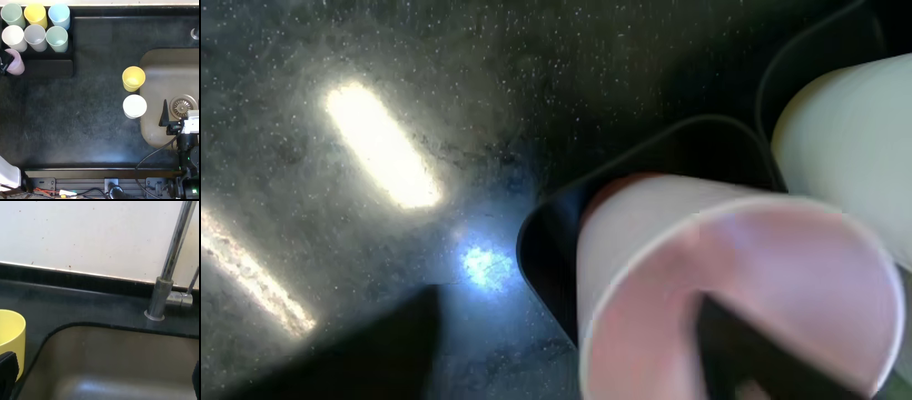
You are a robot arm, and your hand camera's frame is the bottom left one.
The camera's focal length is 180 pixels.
<question>Is the chrome tap near [167, 273] less than 20 inches from the gripper's fingertips? (Y/N)</question>
<answer>Y</answer>
